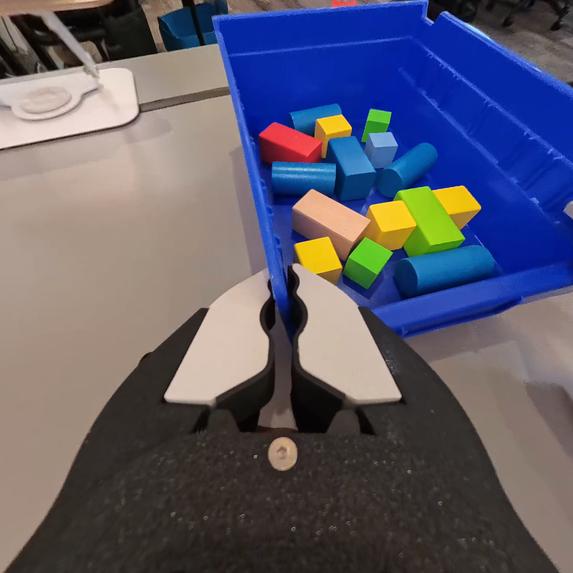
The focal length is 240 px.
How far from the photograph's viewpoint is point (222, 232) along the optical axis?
0.235 meters

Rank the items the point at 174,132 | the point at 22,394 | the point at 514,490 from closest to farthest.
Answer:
the point at 514,490 < the point at 22,394 < the point at 174,132

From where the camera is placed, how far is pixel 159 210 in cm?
24.8

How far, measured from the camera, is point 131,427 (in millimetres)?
57

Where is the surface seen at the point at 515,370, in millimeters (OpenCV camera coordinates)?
(166, 61, 174)

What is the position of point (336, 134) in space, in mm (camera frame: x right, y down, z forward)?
(53, -159, 252)

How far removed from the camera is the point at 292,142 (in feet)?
0.807

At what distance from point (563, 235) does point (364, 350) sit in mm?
193

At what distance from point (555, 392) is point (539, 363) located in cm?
2.0

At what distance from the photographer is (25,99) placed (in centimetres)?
32.6

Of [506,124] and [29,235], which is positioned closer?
[506,124]

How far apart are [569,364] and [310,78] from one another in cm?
34.5

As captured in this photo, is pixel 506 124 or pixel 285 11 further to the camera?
pixel 285 11

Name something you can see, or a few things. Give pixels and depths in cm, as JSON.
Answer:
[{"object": "plain wood block", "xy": [330, 223], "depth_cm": 19.6}, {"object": "white stand", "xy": [65, 105], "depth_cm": 32.4}, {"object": "bin", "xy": [325, 37], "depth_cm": 23.7}, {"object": "grey table", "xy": [108, 232], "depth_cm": 23.5}, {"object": "red block", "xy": [288, 144], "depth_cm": 24.4}, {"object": "long green block", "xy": [429, 221], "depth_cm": 19.2}]

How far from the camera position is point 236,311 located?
93mm

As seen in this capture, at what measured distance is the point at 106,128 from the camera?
12.22 inches

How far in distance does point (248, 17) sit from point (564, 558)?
0.431m

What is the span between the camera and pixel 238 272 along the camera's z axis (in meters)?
0.214
